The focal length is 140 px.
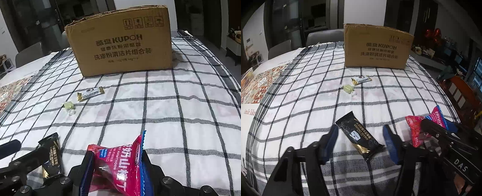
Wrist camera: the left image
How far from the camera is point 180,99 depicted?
234mm

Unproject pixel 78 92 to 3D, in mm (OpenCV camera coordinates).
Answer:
(-101, -16, 324)

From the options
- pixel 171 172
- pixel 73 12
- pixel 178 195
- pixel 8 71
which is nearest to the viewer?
pixel 178 195

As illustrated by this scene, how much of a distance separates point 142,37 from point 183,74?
0.122 metres

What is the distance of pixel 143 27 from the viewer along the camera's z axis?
0.262 metres

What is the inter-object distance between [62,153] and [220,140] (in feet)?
0.778

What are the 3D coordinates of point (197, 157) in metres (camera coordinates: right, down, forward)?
(0.098, 0.072, 0.145)

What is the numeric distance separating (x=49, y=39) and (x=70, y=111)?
1838 millimetres

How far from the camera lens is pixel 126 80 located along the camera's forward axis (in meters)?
0.315

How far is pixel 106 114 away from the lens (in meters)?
0.242

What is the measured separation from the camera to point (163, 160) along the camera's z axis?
0.154 meters

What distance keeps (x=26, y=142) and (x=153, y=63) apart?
1.083ft

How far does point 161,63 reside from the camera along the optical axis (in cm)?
31.2

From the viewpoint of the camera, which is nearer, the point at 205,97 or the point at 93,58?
the point at 205,97

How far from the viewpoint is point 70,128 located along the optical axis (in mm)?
232

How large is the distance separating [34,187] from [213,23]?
11.028 ft

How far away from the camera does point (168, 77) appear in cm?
29.3

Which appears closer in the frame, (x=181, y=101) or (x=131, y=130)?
(x=131, y=130)

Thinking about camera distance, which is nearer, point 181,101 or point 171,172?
point 171,172

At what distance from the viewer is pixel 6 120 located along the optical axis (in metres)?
0.316

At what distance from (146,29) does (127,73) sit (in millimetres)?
120

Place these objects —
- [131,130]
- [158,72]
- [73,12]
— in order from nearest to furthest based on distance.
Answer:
[131,130] < [158,72] < [73,12]

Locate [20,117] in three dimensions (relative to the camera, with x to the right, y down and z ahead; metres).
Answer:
(-0.269, 0.044, 0.305)
